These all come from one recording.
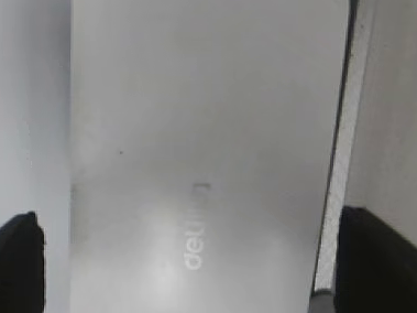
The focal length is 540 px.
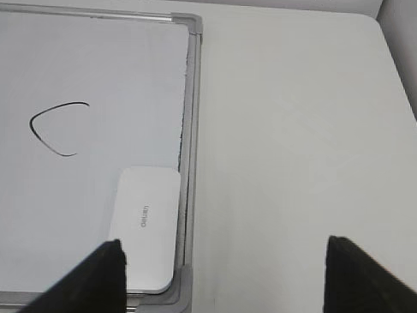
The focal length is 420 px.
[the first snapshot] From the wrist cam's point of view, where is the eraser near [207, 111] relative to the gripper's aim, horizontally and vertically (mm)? 5 mm right, 27 mm up
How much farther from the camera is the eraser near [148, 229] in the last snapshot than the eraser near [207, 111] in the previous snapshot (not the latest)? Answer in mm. 266 mm
